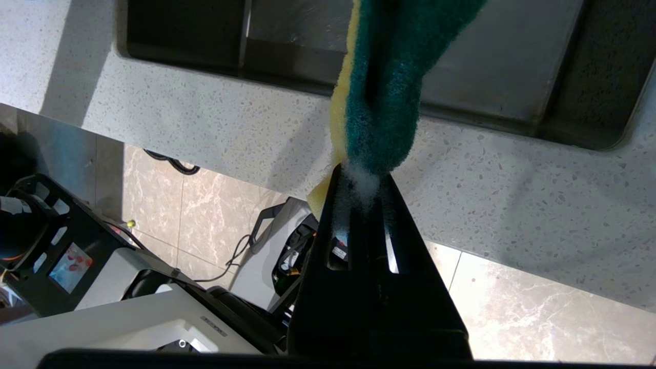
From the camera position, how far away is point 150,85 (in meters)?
0.38

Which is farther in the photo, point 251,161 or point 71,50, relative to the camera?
point 71,50

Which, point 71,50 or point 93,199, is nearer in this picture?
point 71,50

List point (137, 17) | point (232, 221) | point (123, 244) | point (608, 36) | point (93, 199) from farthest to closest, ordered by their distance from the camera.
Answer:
point (93, 199)
point (232, 221)
point (123, 244)
point (137, 17)
point (608, 36)

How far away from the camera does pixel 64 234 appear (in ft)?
1.61

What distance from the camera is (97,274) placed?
0.46m

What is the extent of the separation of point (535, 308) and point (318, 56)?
1.05 m

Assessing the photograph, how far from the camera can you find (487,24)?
42.4cm

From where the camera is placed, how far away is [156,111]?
0.38 metres

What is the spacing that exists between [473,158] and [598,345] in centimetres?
114.7

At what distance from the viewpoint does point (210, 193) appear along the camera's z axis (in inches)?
58.44

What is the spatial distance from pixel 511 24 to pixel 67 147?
2.20 m

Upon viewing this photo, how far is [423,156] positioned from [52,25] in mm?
497

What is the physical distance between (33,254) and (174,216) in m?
1.16

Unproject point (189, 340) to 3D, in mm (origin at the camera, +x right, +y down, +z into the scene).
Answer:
(-169, 185, 398)

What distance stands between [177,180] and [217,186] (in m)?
0.24

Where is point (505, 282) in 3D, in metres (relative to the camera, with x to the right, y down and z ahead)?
(0.576, 0.309, 1.078)

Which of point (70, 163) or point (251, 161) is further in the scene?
point (70, 163)

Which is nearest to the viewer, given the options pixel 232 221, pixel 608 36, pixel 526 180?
pixel 526 180

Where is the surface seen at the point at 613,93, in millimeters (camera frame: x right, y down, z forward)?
(227, -76, 261)

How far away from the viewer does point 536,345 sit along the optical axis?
107.2cm

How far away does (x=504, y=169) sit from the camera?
0.25 meters

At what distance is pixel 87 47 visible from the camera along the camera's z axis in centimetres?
40.5
